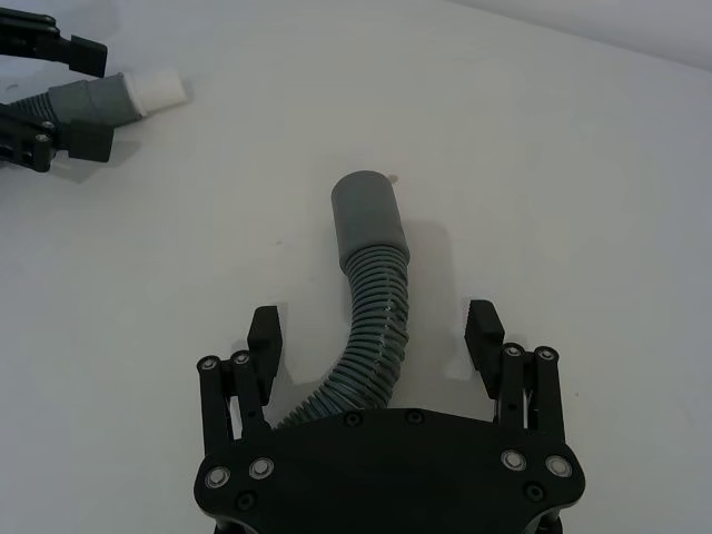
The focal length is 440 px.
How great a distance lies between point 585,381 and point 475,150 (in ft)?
0.400

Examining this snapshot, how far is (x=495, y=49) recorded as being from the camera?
0.262m

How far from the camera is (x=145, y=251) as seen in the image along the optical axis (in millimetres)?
211

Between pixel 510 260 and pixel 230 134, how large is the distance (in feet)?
0.538

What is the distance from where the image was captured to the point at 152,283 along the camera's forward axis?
203mm

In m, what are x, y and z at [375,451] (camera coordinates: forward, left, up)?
(0.106, -0.004, -0.045)

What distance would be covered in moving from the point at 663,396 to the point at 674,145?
132 millimetres

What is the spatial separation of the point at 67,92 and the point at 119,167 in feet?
0.139

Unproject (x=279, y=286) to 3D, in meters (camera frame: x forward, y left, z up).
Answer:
(0.198, 0.035, -0.009)

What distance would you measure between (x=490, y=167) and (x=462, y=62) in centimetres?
8.0

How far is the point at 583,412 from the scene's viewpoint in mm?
163

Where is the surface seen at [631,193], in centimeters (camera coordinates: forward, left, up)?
(20.6, -13.0, 3.5)

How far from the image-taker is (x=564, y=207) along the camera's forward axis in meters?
0.205

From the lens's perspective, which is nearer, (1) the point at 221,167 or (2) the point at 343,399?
(2) the point at 343,399

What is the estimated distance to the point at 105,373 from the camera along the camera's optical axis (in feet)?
0.600

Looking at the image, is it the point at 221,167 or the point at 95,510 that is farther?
the point at 221,167

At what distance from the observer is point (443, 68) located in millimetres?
255

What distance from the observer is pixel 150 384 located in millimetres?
179

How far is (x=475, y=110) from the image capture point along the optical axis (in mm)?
238

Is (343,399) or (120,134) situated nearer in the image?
(343,399)

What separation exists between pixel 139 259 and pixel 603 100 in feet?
0.841
